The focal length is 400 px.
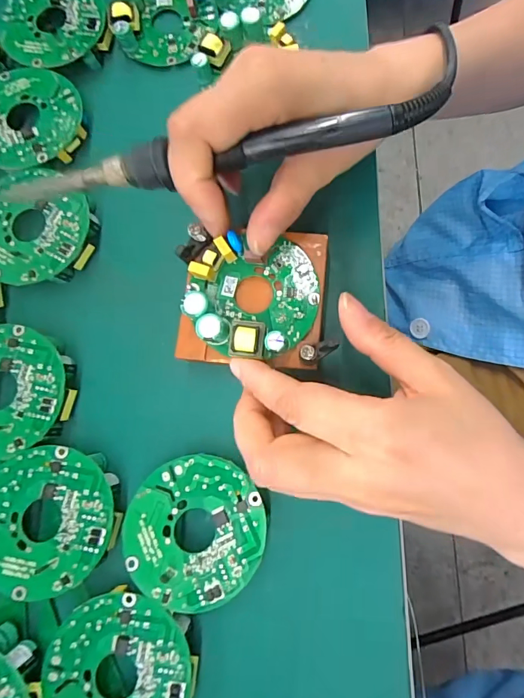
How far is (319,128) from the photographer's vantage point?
0.519ft

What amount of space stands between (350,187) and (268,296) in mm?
78

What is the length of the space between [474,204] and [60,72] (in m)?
0.34

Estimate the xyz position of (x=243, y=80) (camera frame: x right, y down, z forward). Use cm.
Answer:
(-0.6, -10.6, 14.7)

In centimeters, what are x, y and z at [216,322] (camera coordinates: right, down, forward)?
(-1.8, -1.5, 19.1)

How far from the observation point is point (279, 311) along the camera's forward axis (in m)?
0.20

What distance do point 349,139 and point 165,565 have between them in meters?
0.21

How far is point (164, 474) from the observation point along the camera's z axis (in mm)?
210

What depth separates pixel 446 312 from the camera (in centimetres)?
35.8

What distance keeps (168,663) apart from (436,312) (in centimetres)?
31.5

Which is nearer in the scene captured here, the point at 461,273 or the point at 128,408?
the point at 128,408

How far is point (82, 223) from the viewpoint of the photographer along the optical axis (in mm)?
229

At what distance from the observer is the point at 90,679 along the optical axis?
208mm

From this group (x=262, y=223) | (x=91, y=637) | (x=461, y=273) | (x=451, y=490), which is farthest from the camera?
(x=461, y=273)

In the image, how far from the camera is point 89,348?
23.8cm

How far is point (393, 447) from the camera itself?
148mm

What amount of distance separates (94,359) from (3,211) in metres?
0.10

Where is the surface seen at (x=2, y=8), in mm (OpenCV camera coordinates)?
(-156, -213, 252)

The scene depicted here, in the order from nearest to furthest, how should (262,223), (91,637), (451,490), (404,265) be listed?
(451,490)
(262,223)
(91,637)
(404,265)

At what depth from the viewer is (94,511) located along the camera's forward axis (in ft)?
0.70

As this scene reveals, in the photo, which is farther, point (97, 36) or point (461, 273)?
point (461, 273)

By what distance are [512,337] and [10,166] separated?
38.1 cm
